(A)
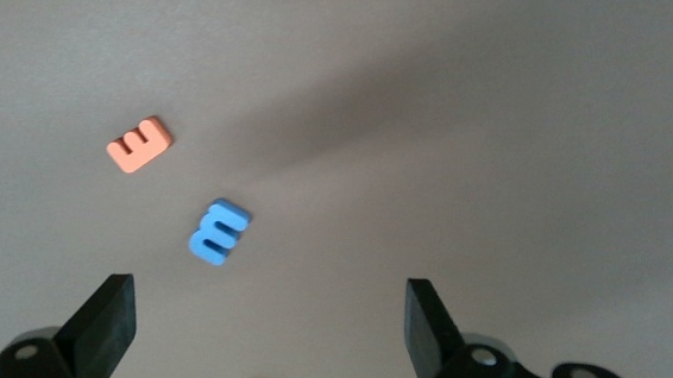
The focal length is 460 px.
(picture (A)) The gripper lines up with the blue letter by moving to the left.
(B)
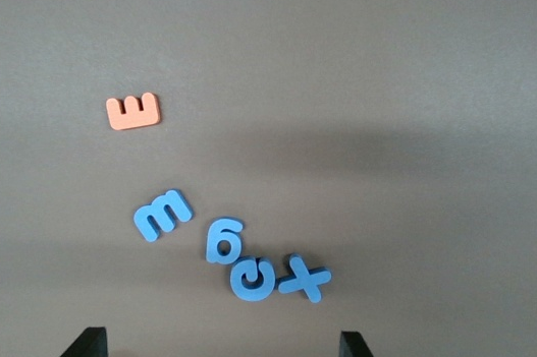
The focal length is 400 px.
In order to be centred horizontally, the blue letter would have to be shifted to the right.
